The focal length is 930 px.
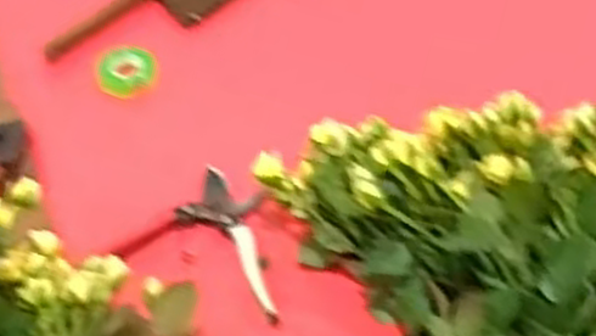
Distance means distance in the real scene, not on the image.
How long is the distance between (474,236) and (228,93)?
41.0 centimetres

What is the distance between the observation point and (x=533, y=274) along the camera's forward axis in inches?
27.55

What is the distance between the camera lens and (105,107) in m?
0.983

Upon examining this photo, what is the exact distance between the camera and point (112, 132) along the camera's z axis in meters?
0.969

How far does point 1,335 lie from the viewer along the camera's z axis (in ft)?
2.021

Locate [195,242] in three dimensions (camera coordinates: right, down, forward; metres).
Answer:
(-0.092, 0.067, 0.826)

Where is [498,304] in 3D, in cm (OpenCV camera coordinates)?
(14.7, 10.1, 69.6)

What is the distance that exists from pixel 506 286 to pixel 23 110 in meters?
0.535

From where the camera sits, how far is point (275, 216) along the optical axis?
0.872 meters

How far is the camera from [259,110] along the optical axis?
1034mm

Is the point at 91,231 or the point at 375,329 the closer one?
the point at 375,329

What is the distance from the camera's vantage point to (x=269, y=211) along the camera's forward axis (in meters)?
0.876

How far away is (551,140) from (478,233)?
5.30 inches

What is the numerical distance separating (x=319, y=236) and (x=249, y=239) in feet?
0.214

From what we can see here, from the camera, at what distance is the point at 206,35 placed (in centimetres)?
105.8

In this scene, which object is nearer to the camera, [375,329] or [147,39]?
[375,329]

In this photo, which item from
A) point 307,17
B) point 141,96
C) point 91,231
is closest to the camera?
point 91,231

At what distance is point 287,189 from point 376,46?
1.212 ft

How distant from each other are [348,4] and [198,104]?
25.3cm

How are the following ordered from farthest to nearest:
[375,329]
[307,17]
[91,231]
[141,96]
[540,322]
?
[307,17] → [141,96] → [91,231] → [375,329] → [540,322]

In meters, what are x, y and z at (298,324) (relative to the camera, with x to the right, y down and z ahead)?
(0.001, 0.131, 0.776)

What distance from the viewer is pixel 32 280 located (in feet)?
2.204

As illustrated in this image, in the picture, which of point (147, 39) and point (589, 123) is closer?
point (589, 123)
